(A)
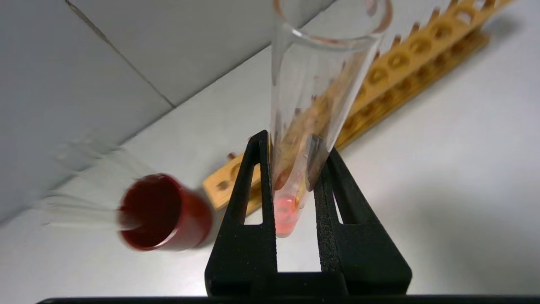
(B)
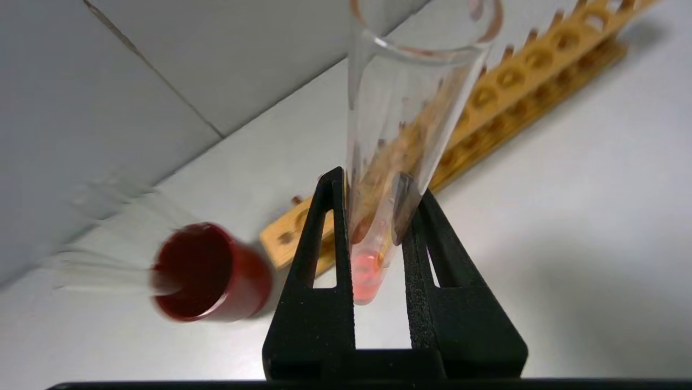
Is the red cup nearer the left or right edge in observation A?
left
